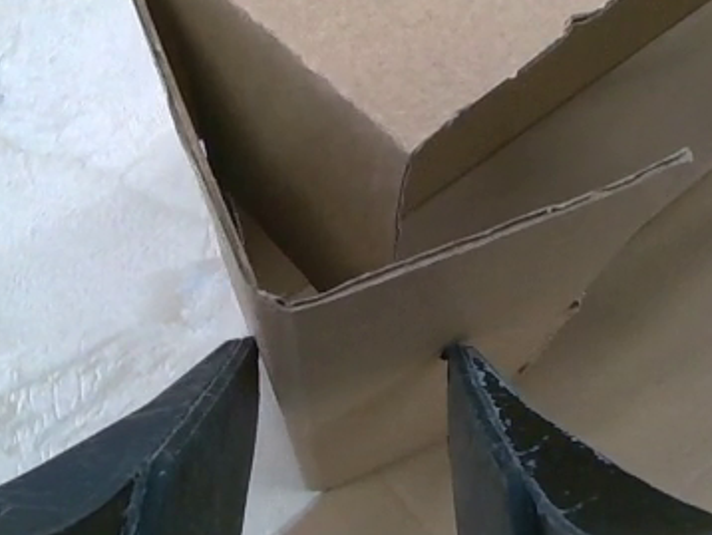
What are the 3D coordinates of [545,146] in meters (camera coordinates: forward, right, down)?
(0.302, 0.075, -0.048)

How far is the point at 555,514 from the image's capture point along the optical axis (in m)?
0.07

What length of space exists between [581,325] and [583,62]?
10.2 cm

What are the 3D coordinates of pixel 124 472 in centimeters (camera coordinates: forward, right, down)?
(8.8, -2.6, 2.3)

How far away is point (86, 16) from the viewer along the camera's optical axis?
34.1 cm

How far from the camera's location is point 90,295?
0.28 m

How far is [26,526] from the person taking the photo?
0.230ft

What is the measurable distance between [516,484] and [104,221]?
246mm

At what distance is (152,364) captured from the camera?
10.80 inches

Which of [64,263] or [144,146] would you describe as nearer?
[64,263]

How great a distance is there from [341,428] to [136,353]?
11.9 cm

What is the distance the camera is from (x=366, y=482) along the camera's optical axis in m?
0.26

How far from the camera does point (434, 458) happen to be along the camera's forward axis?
0.844 feet

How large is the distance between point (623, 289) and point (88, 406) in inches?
7.45

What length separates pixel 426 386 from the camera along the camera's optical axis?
0.18 metres

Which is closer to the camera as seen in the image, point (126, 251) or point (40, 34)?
point (126, 251)

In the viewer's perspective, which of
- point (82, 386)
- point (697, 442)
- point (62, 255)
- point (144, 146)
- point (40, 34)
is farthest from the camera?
point (40, 34)

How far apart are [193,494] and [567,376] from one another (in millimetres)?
185

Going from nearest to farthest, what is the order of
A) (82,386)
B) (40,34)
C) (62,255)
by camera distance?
(82,386), (62,255), (40,34)

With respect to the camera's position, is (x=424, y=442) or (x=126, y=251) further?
(x=126, y=251)

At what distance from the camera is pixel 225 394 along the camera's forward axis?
118mm

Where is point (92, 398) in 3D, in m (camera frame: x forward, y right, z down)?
(0.268, -0.089, 0.044)

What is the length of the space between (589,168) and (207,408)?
226 mm
